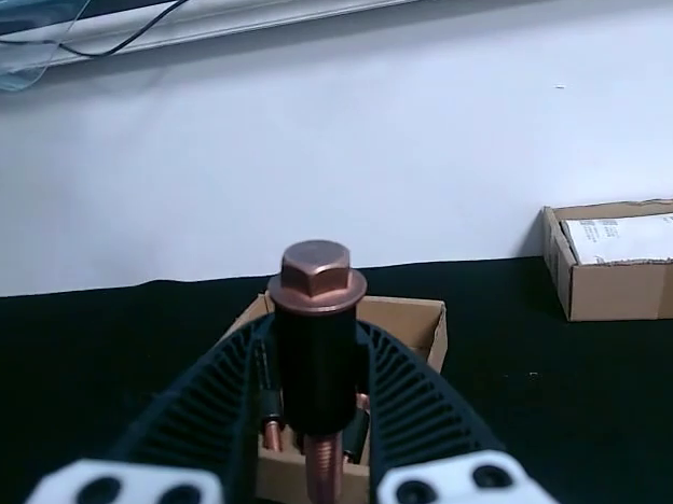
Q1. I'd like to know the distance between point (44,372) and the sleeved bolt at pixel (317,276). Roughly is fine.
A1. The segment joining point (44,372) and the sleeved bolt at pixel (317,276) has a length of 0.44 m.

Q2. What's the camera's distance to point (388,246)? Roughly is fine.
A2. Looking through the camera, point (388,246) is about 0.49 m away.

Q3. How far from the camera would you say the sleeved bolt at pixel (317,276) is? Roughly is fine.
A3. The sleeved bolt at pixel (317,276) lies at roughly 0.11 m from the camera.

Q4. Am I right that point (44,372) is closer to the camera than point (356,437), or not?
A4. no

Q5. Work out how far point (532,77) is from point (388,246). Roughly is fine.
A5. Point (532,77) and point (388,246) sit about 0.19 m from each other.

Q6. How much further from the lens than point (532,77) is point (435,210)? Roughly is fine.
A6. The extra depth of point (435,210) over point (532,77) is 0.06 m.

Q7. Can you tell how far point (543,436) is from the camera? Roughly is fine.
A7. Point (543,436) sits 0.29 m from the camera.

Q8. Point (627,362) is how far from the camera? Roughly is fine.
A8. As far as I can tell, point (627,362) is 0.34 m from the camera.

